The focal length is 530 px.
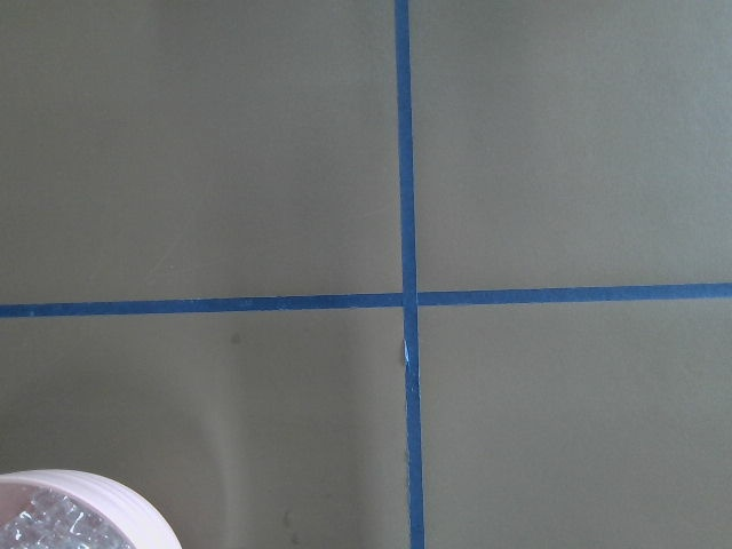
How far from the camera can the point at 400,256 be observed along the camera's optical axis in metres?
0.384

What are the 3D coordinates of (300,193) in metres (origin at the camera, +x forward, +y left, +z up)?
(0.392, 0.050, 0.059)

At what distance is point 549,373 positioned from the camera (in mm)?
371

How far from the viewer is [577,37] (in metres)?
0.380

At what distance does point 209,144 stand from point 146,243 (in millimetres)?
88

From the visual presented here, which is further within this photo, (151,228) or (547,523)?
(151,228)

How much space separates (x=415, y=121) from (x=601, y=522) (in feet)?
1.018

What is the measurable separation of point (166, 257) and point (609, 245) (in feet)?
1.059

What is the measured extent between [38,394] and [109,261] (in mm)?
115

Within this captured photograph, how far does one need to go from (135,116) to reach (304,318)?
0.203 m

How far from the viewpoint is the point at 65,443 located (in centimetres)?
39.9

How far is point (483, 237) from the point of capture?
0.379 metres

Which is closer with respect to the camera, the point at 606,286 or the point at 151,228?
the point at 606,286

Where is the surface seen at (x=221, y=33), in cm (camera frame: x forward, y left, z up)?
(40.2, 11.1, 18.2)

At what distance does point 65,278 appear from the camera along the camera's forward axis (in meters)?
0.405

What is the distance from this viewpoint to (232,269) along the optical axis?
1.293ft

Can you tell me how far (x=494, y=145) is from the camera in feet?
1.251

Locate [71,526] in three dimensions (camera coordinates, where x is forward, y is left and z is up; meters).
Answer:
(0.350, 0.197, -0.169)

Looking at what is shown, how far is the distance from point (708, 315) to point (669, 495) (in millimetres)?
127

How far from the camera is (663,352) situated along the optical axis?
0.366 metres
